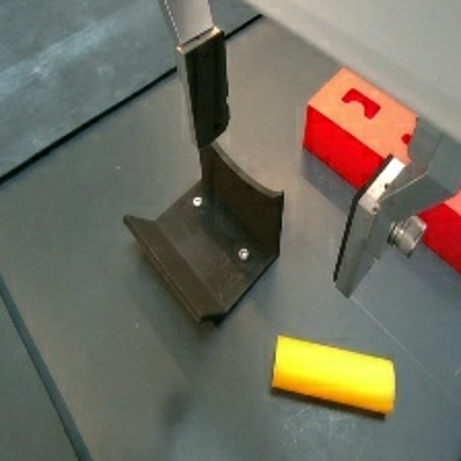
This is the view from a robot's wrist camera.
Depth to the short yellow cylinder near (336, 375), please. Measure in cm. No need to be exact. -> 27 cm
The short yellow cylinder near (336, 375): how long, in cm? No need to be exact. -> 10 cm
